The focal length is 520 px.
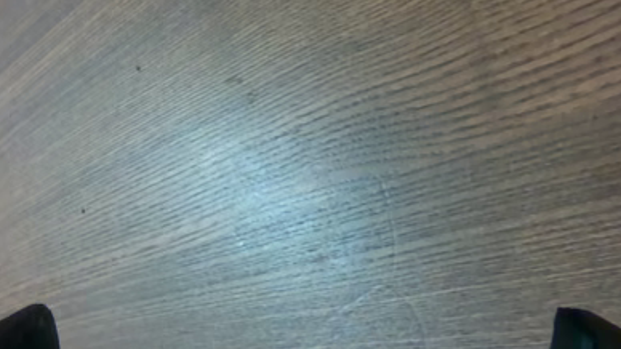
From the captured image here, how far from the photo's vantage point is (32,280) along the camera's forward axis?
331 mm

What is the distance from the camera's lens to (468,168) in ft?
0.564

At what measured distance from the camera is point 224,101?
0.758ft

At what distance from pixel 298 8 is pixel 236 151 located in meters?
0.067

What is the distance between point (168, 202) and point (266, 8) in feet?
0.345

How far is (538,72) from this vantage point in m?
0.158

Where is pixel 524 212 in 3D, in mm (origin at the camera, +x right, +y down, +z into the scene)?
(67, 12, 163)

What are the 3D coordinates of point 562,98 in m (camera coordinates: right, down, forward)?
(0.076, -0.023, 0.155)

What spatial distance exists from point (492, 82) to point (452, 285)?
2.72 inches

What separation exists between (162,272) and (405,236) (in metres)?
0.133

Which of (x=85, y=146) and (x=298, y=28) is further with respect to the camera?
(x=85, y=146)

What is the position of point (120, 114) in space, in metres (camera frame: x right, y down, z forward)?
(-0.100, -0.032, 0.273)

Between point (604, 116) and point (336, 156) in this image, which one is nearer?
point (604, 116)

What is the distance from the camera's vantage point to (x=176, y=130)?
0.250 metres

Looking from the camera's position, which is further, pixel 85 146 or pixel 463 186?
pixel 85 146

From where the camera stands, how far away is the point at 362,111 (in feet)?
0.632

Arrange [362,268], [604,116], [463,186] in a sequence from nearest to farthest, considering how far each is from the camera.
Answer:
[604,116]
[463,186]
[362,268]

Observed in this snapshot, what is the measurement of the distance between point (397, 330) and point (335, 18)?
11.8cm

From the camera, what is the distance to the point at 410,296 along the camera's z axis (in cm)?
18.6

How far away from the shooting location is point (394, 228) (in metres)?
0.188

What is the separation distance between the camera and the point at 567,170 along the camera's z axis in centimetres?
15.5

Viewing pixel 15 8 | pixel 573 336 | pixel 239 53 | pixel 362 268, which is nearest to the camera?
pixel 573 336

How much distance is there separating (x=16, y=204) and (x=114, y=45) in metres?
0.139
